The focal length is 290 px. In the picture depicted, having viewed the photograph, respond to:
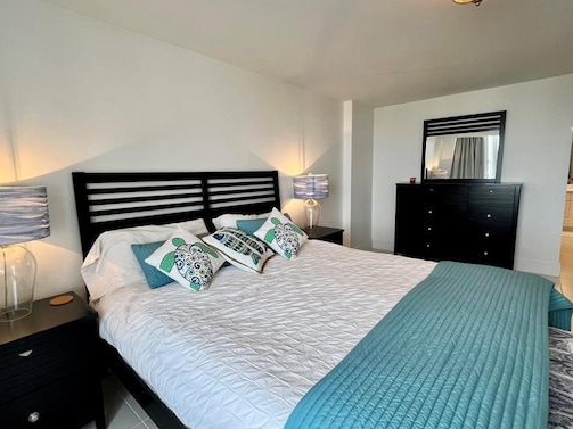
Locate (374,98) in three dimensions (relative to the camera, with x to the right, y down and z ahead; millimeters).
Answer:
(1240, -1689, 4389)

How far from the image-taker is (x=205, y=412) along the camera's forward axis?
1.06 m

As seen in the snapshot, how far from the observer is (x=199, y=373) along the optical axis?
1.12m

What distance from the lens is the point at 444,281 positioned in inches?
75.6

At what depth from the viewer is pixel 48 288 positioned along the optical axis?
1750 mm

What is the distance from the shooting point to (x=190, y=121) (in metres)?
2.51

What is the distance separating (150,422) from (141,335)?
68 centimetres

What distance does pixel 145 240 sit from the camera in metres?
2.00

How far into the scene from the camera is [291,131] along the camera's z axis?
11.8 feet

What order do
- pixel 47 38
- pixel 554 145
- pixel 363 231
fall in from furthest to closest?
pixel 363 231
pixel 554 145
pixel 47 38

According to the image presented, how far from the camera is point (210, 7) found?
1851 millimetres

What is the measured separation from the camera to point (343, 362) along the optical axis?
110cm

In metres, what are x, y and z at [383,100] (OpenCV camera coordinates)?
(1.42, -1.72, 4.56)

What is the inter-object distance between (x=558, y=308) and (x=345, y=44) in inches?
90.8

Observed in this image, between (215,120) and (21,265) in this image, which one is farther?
(215,120)

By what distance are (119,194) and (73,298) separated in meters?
0.78

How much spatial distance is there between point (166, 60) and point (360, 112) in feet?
10.5

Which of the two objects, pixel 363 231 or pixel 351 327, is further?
pixel 363 231

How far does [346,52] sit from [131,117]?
1923 mm

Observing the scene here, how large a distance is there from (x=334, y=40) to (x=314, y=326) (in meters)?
2.19

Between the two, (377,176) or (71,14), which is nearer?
(71,14)

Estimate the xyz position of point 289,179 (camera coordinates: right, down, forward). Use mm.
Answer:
(19, -440, 3659)

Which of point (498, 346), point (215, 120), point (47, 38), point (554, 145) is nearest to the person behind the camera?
point (498, 346)
